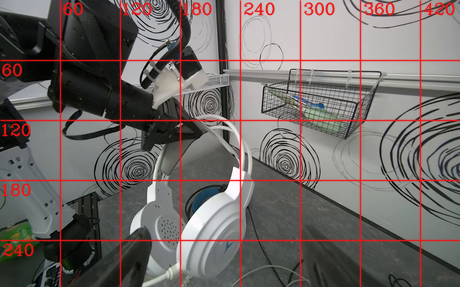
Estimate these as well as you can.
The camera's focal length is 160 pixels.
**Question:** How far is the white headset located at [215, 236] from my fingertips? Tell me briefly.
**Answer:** Measured at the fingertips, my distance to the white headset located at [215, 236] is 7.4 centimetres.

